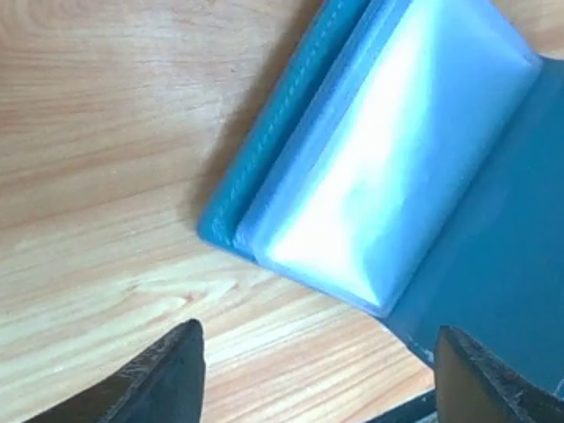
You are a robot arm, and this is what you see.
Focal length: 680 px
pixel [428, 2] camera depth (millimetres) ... 185
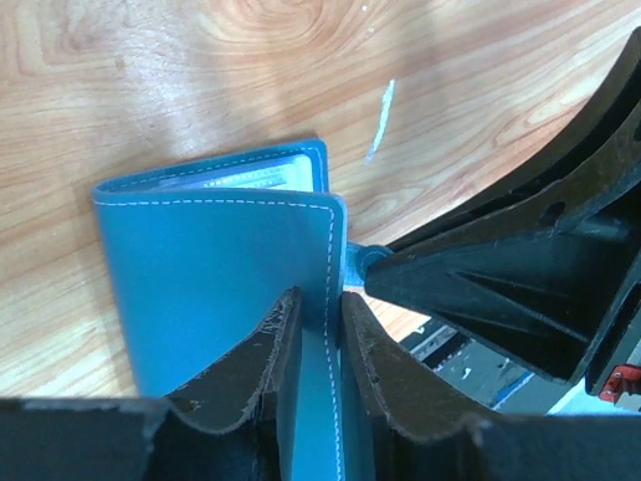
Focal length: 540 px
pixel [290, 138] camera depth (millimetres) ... 192
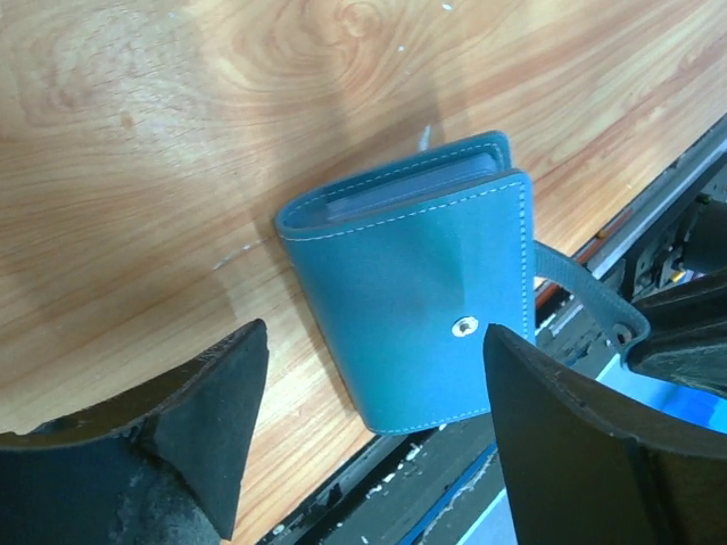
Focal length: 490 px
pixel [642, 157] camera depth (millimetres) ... 322
